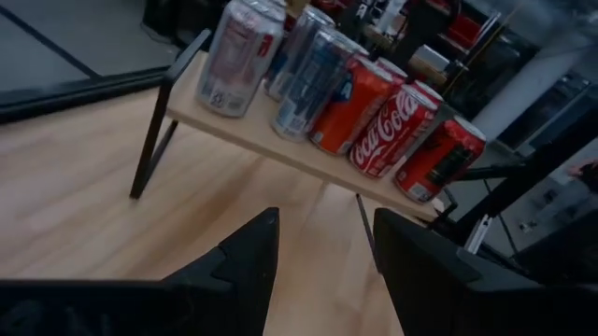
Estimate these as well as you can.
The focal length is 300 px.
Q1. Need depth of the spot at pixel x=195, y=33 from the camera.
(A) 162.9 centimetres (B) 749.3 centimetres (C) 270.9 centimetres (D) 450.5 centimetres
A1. (C) 270.9 centimetres

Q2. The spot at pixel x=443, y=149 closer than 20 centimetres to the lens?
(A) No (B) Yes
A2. (A) No

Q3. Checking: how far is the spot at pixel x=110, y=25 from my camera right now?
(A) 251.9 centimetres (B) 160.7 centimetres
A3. (A) 251.9 centimetres

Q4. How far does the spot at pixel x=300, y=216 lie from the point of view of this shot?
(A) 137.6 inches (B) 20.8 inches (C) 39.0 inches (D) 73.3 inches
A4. (B) 20.8 inches

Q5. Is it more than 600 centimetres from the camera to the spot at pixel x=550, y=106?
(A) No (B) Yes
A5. (A) No

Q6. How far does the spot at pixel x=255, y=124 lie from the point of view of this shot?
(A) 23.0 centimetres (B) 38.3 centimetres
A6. (B) 38.3 centimetres

